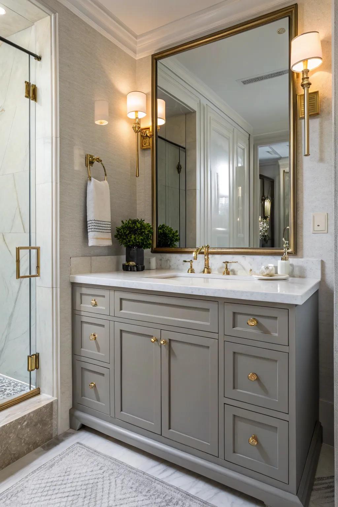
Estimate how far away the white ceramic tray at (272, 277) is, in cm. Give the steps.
Edges: (252, 276), (289, 276)
Physical size ≈ 19.1 cm
Size in pixels = 289 − 252 = 37 px
Focal length ≈ 330 px
Distance = focal length × physical size ÷ size in pixels = 330 × 19.1 ÷ 37 = 170.4 cm
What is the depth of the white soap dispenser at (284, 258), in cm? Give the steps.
Edges: (283, 238), (283, 275)
Physical size ≈ 19.9 cm
Size in pixels = 275 − 238 = 37 px
Distance = focal length × physical size ÷ size in pixels = 330 × 19.9 ÷ 37 = 177.5 cm
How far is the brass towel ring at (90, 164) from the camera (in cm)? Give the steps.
Edges: (86, 154), (106, 180)
Physical size ≈ 20.8 cm
Size in pixels = √((106 − 86)² + (180 − 154)²) = 33 px
Distance = focal length × physical size ÷ size in pixels = 330 × 20.8 ÷ 33 = 208.0 cm
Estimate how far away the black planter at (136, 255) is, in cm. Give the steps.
Edges: (125, 256), (144, 256)
Physical size ≈ 12.4 cm
Size in pixels = 144 − 125 = 19 px
Distance = focal length × physical size ÷ size in pixels = 330 × 12.4 ÷ 19 = 215.4 cm
